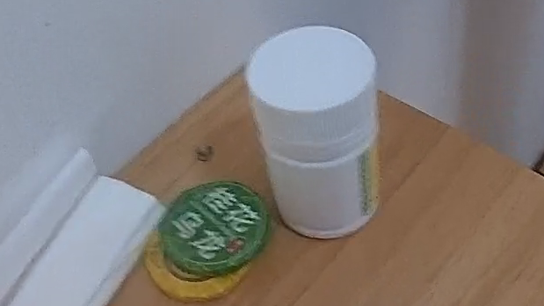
<question>what length is the white bottle at pixel x=319, y=143
Give it in inches. Leave out the unit.</question>
<answer>3</answer>
